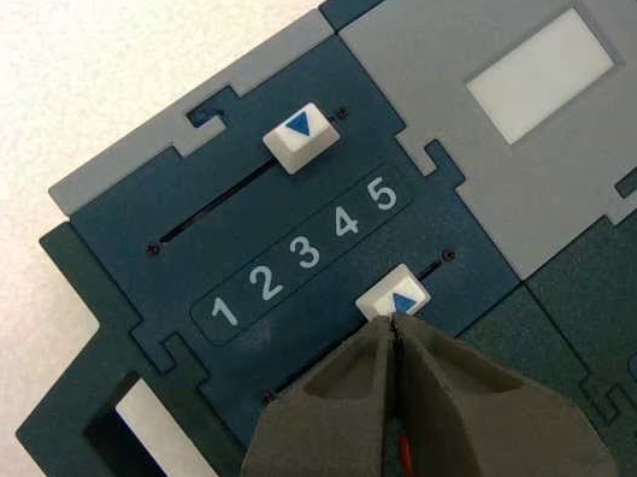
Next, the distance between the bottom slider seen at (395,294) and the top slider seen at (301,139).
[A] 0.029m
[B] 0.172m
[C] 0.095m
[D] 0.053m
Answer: [D]
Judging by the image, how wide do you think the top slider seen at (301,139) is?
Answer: 0.019m
